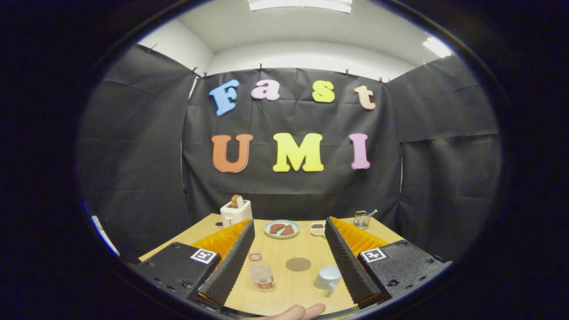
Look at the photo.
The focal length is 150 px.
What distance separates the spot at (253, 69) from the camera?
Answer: Maybe 1.011 m.
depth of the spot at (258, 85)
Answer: The camera is 1.013 m from the spot at (258, 85).
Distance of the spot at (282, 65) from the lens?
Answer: Approximately 1.037 m.
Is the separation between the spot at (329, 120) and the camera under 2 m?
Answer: Yes
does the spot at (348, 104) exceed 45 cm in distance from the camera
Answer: Yes
